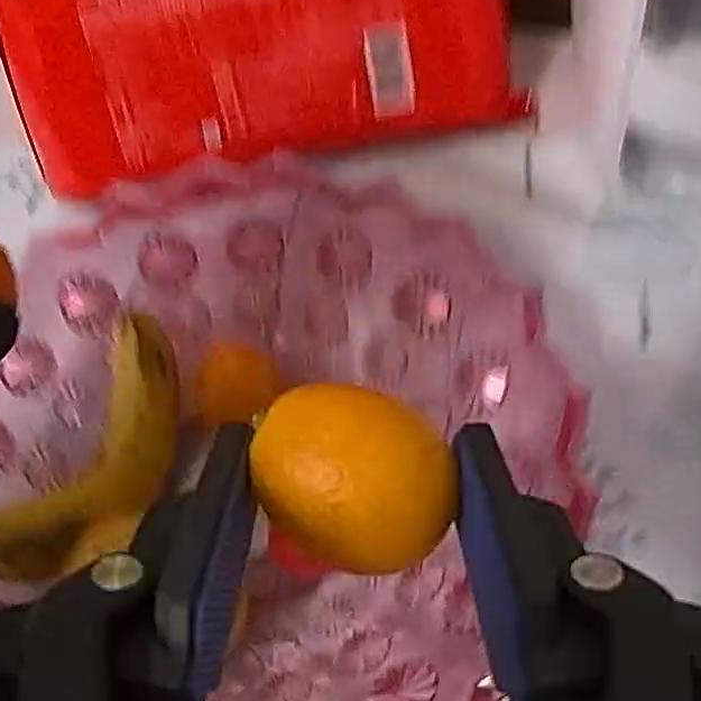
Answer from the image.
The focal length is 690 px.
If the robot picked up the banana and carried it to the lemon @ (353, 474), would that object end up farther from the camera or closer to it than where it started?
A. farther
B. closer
B
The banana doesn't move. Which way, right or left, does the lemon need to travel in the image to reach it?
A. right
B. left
B
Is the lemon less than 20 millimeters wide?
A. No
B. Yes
A
